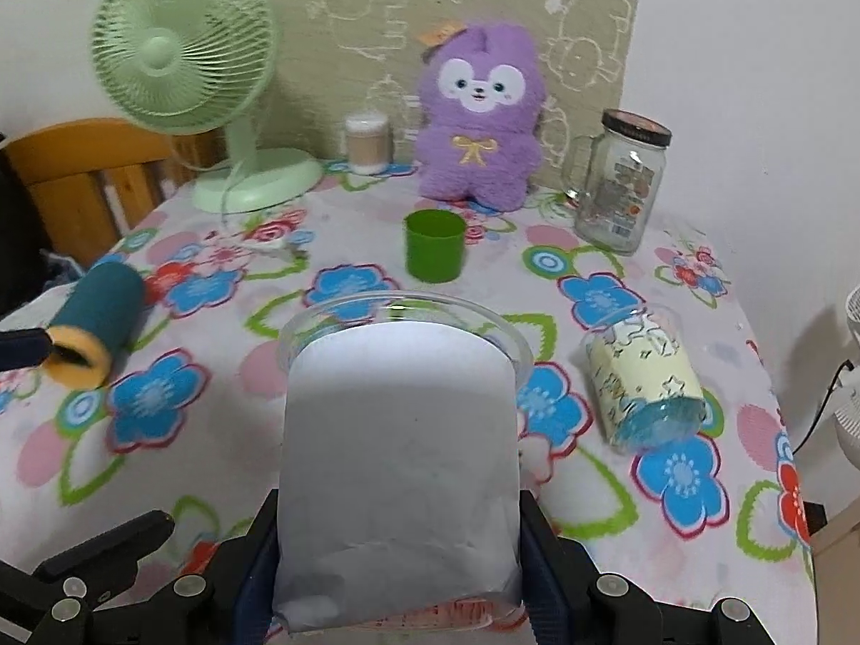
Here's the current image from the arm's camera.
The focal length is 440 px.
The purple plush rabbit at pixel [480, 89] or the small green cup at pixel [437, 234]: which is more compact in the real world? the small green cup
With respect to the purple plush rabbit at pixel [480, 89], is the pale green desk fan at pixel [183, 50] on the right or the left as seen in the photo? left
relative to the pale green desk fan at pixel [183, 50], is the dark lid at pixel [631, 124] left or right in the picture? right
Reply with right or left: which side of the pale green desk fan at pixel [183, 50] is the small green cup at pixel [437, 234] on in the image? right
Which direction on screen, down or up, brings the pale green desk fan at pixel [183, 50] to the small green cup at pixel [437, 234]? down
